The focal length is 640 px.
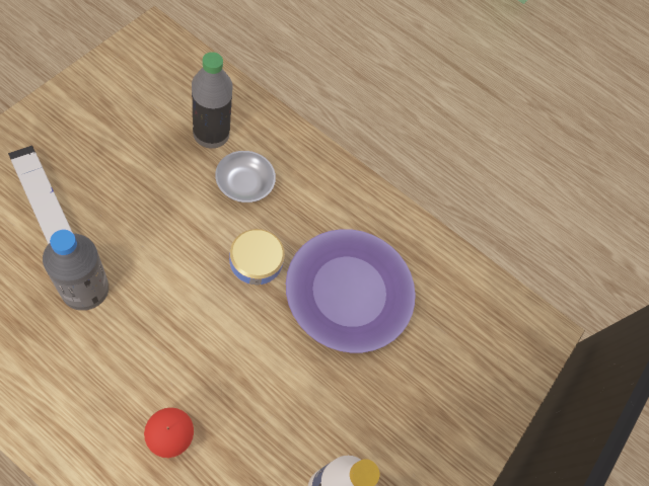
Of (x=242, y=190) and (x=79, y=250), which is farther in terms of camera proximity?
(x=242, y=190)

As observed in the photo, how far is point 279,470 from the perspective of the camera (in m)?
0.897

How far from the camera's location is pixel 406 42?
2316mm

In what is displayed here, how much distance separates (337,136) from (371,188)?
1003 millimetres

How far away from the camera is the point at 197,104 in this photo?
1.004 m

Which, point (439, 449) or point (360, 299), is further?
point (360, 299)

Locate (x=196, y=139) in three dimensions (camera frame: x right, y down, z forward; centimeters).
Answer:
(-21.9, -17.8, 109.4)

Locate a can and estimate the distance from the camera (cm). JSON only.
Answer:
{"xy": [257, 256], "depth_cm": 99.1}

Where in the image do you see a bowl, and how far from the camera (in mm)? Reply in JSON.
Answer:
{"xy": [244, 176], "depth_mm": 1083}

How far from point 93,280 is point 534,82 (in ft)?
6.329

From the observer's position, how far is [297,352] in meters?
0.973

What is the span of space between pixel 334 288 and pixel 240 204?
8.28 inches

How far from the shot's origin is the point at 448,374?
100.0 cm

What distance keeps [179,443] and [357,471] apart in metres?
0.272

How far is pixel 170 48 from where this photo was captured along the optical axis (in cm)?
117.5

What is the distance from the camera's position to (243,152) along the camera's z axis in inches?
42.51

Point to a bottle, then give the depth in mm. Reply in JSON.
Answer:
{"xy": [211, 102], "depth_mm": 986}

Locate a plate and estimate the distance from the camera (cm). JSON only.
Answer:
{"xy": [350, 291], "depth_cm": 102.6}

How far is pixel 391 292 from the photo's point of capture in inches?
40.73

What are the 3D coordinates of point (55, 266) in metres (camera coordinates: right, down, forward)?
(-0.348, 0.031, 0.828)

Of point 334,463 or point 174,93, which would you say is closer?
point 334,463
